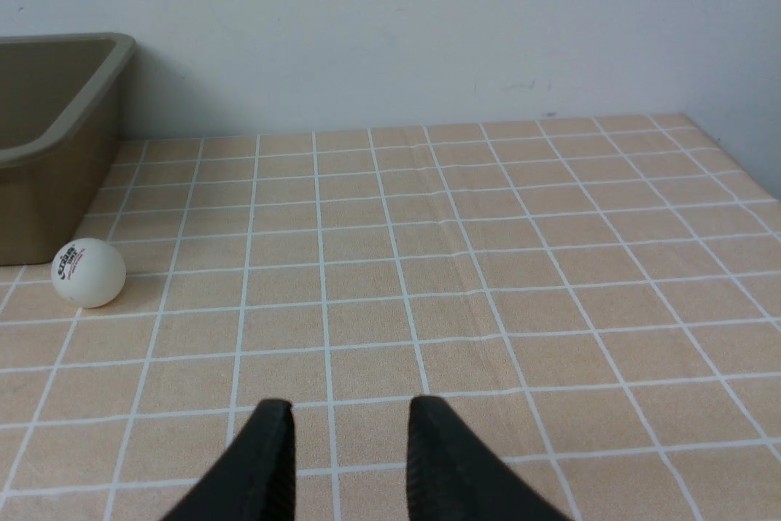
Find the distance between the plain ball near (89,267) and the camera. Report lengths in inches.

14.5 in.

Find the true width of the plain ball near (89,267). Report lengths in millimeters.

40 mm.

